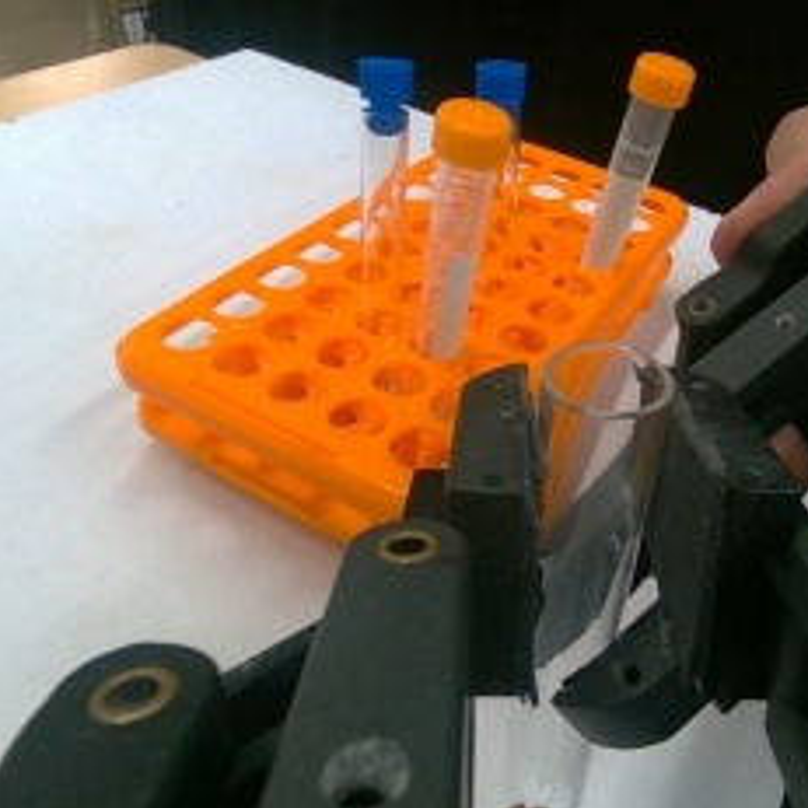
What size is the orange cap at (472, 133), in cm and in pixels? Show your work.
Physical size ≈ 2.0 cm
Endpoints: (433, 128), (510, 139)
Size in the image = sqrt((510 - 433)^2 + (139 - 128)^2) = 78 px
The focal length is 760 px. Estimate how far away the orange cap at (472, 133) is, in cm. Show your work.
Depth = focal length * physical size / size in the image = 760 * 2.0 / 78 = 19.5 cm
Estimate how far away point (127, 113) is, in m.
0.47
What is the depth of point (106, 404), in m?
0.28
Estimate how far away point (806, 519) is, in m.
0.08
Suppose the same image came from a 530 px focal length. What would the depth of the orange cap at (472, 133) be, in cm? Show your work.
Depth = focal length * physical size / size in the image = 530 * 2.0 / 78 = 13.6 cm
